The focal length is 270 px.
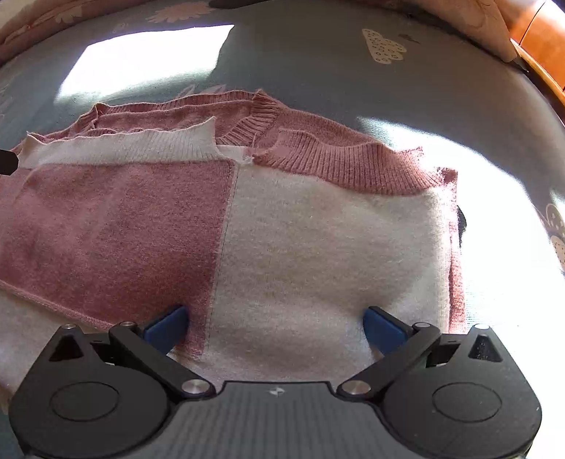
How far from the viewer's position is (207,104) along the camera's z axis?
0.733 feet

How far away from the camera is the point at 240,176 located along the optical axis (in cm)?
16.7

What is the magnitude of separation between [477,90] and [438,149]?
224mm

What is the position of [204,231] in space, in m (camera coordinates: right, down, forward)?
(-0.045, 0.001, 0.152)

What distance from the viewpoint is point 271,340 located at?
0.132 m

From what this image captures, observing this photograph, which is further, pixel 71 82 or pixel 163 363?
pixel 71 82

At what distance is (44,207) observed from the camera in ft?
0.526

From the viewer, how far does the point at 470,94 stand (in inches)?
11.59

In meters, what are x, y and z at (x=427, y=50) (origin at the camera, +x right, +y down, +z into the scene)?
(0.248, -0.311, 0.347)

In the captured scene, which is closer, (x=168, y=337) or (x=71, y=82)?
(x=168, y=337)

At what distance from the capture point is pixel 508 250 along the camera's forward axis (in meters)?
0.181

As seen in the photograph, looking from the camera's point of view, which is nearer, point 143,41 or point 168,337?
point 168,337

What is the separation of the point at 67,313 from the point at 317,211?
17.5cm

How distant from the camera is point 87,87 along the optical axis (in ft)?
0.875

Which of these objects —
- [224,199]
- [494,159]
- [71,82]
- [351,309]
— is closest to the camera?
[351,309]

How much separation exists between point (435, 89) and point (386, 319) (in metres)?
0.323

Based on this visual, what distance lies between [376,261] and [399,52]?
0.359 metres

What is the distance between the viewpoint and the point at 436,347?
0.075m

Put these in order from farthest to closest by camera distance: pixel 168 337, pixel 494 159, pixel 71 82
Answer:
pixel 71 82
pixel 494 159
pixel 168 337

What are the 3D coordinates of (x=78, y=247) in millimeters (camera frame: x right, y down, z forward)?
(-137, 10, 146)

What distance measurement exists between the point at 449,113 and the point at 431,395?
0.322 meters

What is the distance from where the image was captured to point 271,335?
13.3 centimetres
